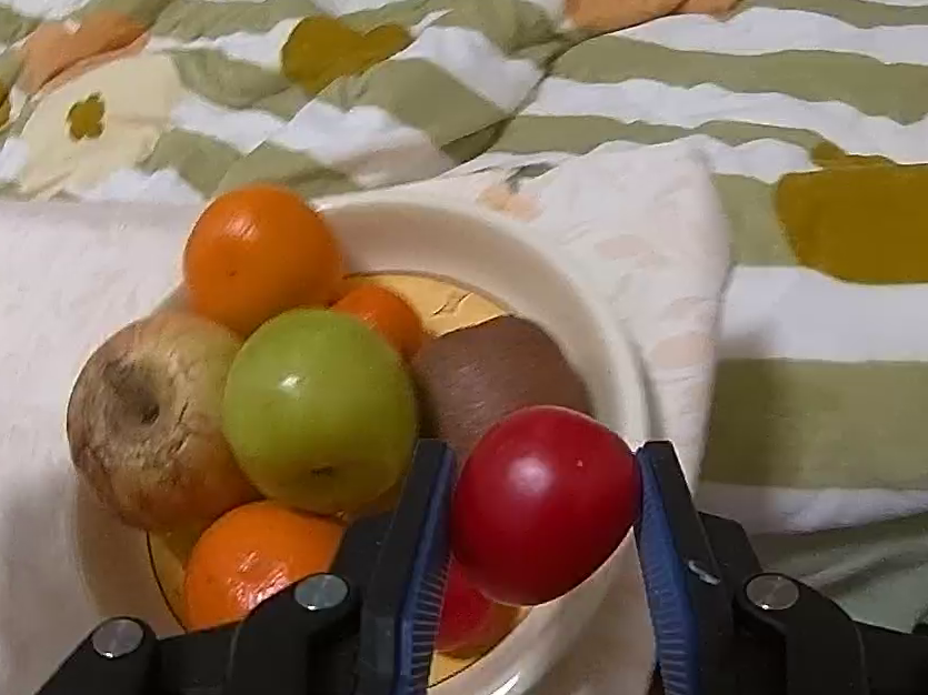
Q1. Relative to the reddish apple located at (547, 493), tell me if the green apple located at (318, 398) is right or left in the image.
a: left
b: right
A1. a

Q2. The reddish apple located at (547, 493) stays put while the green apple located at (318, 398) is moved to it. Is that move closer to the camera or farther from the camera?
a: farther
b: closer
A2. b

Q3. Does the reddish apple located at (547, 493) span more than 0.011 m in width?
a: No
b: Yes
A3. b

